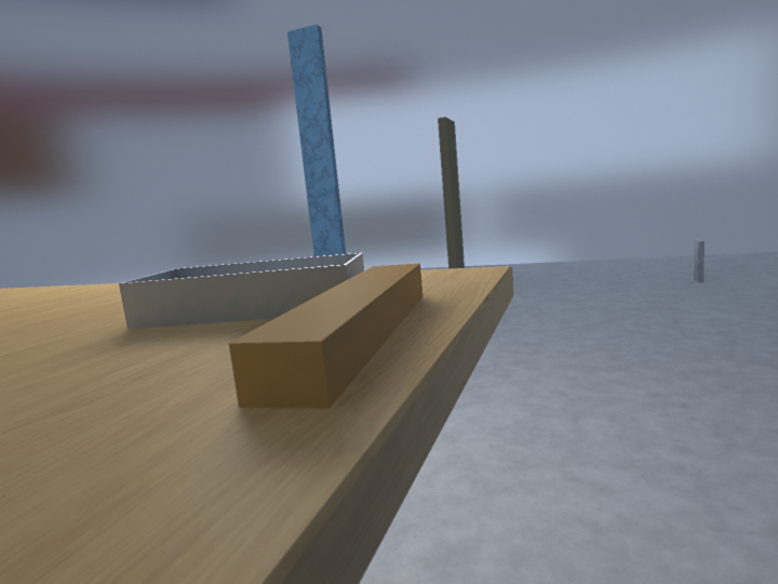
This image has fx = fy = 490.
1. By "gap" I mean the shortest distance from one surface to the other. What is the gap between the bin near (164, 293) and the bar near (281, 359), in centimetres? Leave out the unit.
0.5
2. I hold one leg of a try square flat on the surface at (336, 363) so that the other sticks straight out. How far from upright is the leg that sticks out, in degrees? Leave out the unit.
90
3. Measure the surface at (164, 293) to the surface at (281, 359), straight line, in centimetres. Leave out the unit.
19.5
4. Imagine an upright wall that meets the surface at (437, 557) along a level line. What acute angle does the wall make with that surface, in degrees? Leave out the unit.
90
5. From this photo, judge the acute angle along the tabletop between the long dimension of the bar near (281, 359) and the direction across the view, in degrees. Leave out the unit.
76
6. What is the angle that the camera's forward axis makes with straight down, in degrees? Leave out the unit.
80
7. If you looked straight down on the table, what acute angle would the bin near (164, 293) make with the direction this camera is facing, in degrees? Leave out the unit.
84
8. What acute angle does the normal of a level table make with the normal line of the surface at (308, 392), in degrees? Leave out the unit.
90
